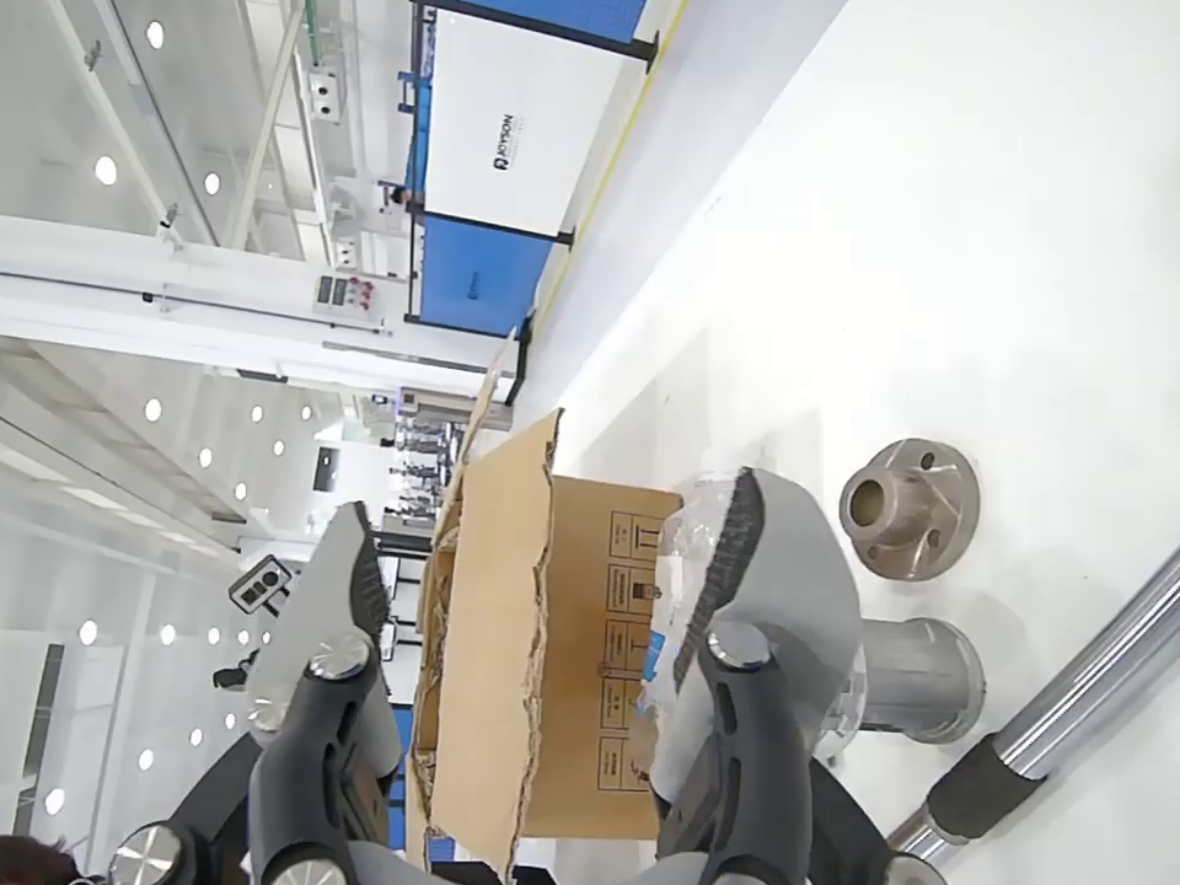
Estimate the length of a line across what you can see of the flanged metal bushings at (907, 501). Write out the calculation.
Physical size ~ 4.6 cm
Edge pixels: (873, 459), (955, 562)
Apparent size = sqrt((955 - 873)**2 + (562 - 459)**2) = 132 px
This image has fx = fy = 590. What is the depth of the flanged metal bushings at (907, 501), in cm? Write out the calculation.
Distance = focal length * physical size / apparent size = 590 * 4.6 / 132 = 20.6 cm
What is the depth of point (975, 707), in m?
0.185
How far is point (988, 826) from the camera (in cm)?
17.2
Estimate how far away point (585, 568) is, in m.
0.396
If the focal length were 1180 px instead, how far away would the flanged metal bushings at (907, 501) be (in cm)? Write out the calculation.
Distance = focal length * physical size / apparent size = 1180 * 4.6 / 132 = 41.1 cm
